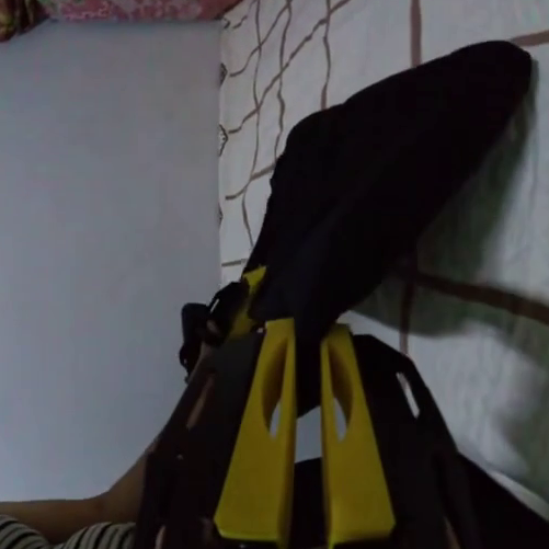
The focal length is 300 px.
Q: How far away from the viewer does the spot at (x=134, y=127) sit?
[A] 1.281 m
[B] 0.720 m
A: [A] 1.281 m
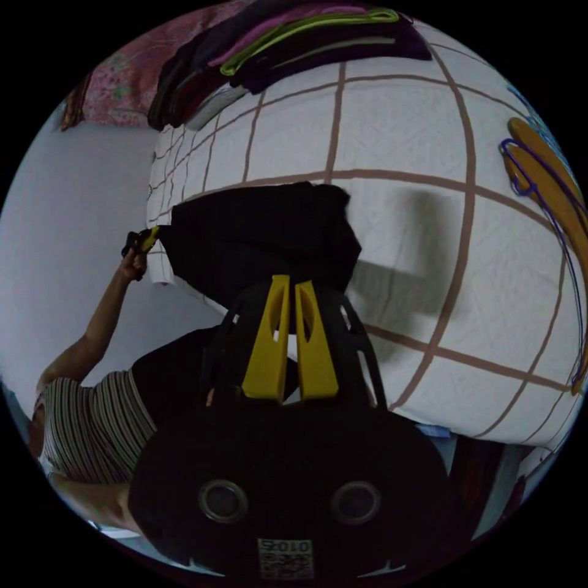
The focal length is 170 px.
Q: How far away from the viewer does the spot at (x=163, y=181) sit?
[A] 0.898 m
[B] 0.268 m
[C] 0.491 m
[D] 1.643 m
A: [A] 0.898 m
